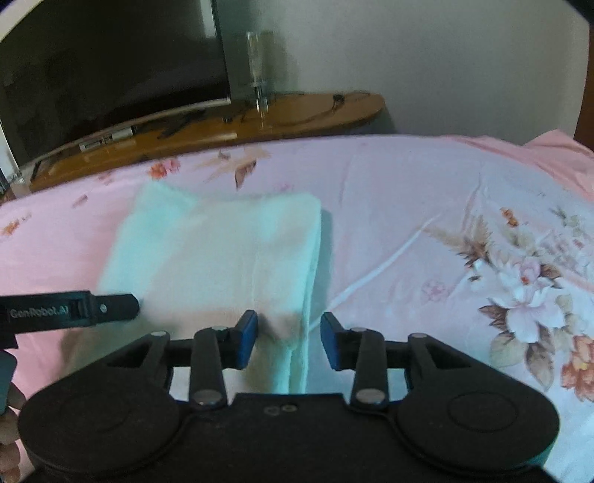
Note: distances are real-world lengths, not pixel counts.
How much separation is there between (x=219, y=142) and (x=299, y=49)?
0.526m

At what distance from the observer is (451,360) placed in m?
0.071

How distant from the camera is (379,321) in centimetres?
19.2

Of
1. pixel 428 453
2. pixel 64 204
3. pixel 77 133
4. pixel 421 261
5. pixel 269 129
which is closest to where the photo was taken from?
pixel 428 453

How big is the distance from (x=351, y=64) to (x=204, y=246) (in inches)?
38.90

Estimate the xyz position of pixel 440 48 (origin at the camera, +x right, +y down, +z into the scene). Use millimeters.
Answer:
(590, -802, 732)

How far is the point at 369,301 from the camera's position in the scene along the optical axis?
0.669ft

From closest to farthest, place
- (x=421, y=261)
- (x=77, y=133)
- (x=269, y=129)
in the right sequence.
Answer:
(x=421, y=261) → (x=269, y=129) → (x=77, y=133)

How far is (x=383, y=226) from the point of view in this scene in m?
0.264

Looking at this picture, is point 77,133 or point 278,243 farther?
point 77,133

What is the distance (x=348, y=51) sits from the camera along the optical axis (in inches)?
31.70

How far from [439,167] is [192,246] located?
335 millimetres

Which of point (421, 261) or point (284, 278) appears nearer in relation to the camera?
point (284, 278)

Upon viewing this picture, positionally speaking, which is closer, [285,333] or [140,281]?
[285,333]

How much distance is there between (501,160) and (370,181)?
0.271m

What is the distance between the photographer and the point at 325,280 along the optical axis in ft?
0.729

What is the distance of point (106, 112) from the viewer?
730 mm

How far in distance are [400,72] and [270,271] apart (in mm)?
1059

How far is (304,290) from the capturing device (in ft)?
0.597

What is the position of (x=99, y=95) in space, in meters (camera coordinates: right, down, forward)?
(-0.668, -0.557, 0.680)

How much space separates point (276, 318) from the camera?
0.533ft

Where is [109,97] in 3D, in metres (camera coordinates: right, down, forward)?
(-0.626, -0.544, 0.692)

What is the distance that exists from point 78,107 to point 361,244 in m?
1.102
